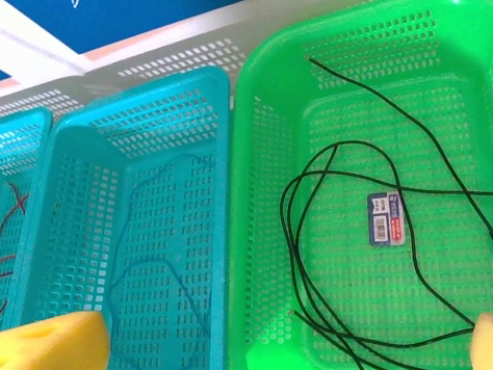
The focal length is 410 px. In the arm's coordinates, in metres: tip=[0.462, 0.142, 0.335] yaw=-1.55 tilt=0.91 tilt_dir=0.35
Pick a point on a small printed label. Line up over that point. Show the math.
Small printed label: pixel (386, 218)
Going straight down, the gripper lands at: (419, 345)
Offset right in the image ≈ -0.020 m
Offset up in the image ≈ 0.119 m
Image right, in the arm's axes = (cos(yaw), sin(yaw)) = (cos(-1.55), sin(-1.55)) = (0.021, -1.000)
Image up, in the arm's axes = (-sin(yaw), cos(yaw)) = (1.000, 0.021)
Move = offset right × image right + offset up × image up = -0.020 × (0.021, -1.000) + 0.119 × (1.000, 0.021) = (0.119, 0.022) m
New position = tip + move = (0.462, 0.142) + (0.119, 0.022) = (0.581, 0.164) m
Length of the move = √(0.119² + 0.022²) = 0.121 m
Lined up before moving (within 0.02 m)? 0.121 ≥ 0.02, so no
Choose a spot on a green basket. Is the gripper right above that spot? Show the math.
Green basket: pixel (390, 31)
Going straight down, the gripper lands at: (419, 345)
Offset right in the image ≈ 0.011 m (measured in the arm's xy plane; from this camera angle, the point appears left of the landing spot)
Offset up in the image ≈ 0.286 m
Image right, in the arm's axes = (cos(yaw), sin(yaw)) = (cos(-1.55), sin(-1.55)) = (0.021, -1.000)
Image up, in the arm's axes = (-sin(yaw), cos(yaw)) = (1.000, 0.021)
Move = offset right × image right + offset up × image up = 0.011 × (0.021, -1.000) + 0.286 × (1.000, 0.021) = (0.286, -0.005) m
New position = tip + move = (0.462, 0.142) + (0.286, -0.005) = (0.748, 0.137) m
Length of the move = √(0.286² + (-0.005)²) = 0.286 m
Lined up (within 0.02 m)? 0.286 ≥ 0.02, so no
